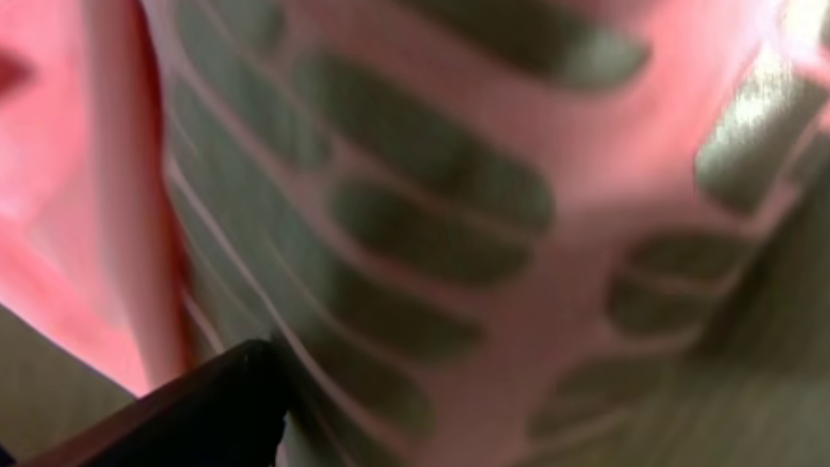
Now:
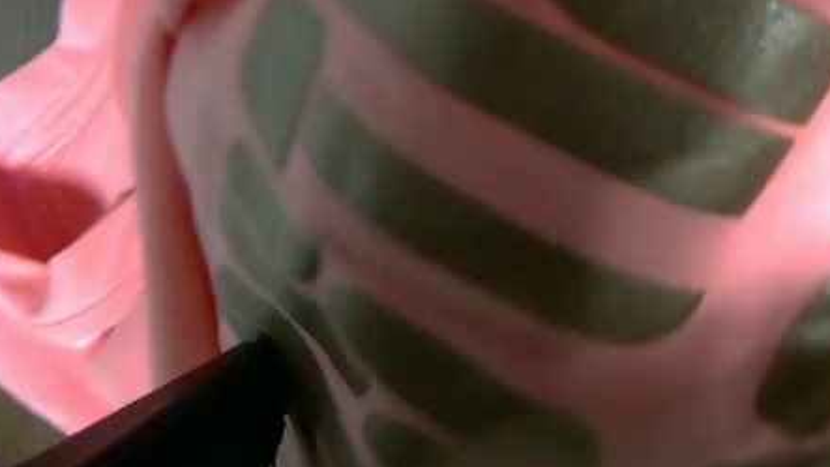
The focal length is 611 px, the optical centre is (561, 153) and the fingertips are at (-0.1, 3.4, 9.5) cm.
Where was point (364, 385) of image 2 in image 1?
[330, 148]
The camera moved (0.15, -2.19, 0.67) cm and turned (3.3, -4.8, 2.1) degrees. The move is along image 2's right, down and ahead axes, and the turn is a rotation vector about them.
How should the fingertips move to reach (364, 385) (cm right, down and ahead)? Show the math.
Same point in image 1: (330, 148)
Lens distortion: small
With the camera's turn undone = (330, 148) rotated by (-3.3, 4.8, -2.1) degrees = (387, 190)
Shift in y = 190 - 385 = -195 px
Pixels from centre = 190 - 153 = 37 px
Depth = (focal length × move down - pixels from centre × move ahead) / shift = (611 × (-2.19) - 37 × 0.67) / (-195) = (-1338.09 - 24.79) / (-195) = -1362.88 / (-195) = 7.0 cm
Right of the camera = (x - centre x) × depth / focal length = (364 - 561) × 7.0 / 611 = -2.3 cm
Down from the camera = (y - centre y) × depth / focal length = (385 - 153) × 7.0 / 611 = 2.7 cm
From the fingertips = (right, down, depth) - fingertips = (-2.3, 2.7, 7.0) - (-0.1, 3.4, 9.5) = (-2.2, -0.7, -2.5) cm
Between the fingers? maybe
